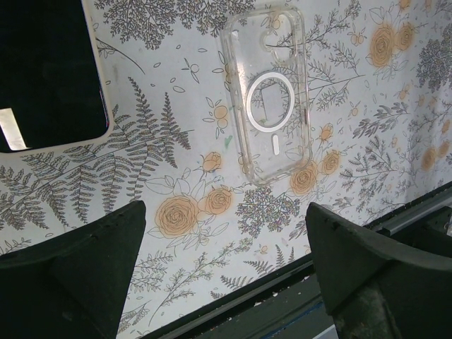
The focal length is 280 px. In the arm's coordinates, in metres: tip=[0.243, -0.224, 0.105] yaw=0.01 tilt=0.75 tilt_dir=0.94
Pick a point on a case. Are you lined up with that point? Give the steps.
Case: at (264, 49)
Spot straight below the gripper: (169, 166)
Error right in the image ~ 0.089 m
Error up in the image ~ 0.096 m
Image right, in the arm's axes = (cos(yaw), sin(yaw)) = (cos(0.01), sin(0.01)) = (1.000, 0.010)
Image up, in the arm's axes = (-sin(yaw), cos(yaw)) = (-0.010, 1.000)
Move = error right * image right + error up * image up = 0.089 * (1.000, 0.010) + 0.096 * (-0.010, 1.000) = (0.088, 0.097) m
Target = tip + move = (0.243, -0.224) + (0.088, 0.097) = (0.331, -0.127) m
Length of the move = sqrt(0.088**2 + 0.097**2) = 0.131 m
Lined up (within 0.02 m)? 0.131 >= 0.02, so no
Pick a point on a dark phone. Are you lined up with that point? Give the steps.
Dark phone: at (51, 90)
Spot straight below the gripper: (169, 166)
Error right in the image ~ -0.074 m
Error up in the image ~ 0.061 m
Image right, in the arm's axes = (cos(yaw), sin(yaw)) = (cos(0.01), sin(0.01)) = (1.000, 0.010)
Image up, in the arm's axes = (-sin(yaw), cos(yaw)) = (-0.010, 1.000)
Move = error right * image right + error up * image up = -0.074 * (1.000, 0.010) + 0.061 * (-0.010, 1.000) = (-0.075, 0.060) m
Target = tip + move = (0.243, -0.224) + (-0.075, 0.060) = (0.168, -0.164) m
Length of the move = sqrt((-0.075)**2 + 0.060**2) = 0.096 m
Lined up (within 0.02 m)? 0.096 >= 0.02, so no
